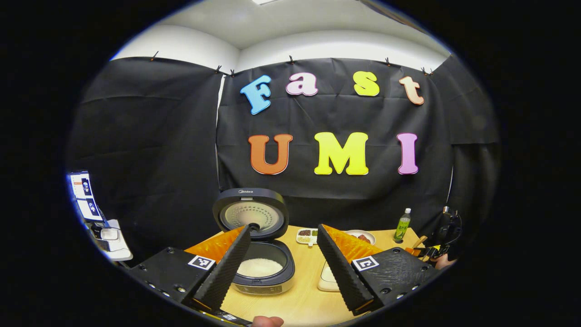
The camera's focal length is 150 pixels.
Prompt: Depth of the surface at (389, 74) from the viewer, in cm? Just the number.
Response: 63.5

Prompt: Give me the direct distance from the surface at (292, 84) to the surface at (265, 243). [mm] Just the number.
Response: 1023

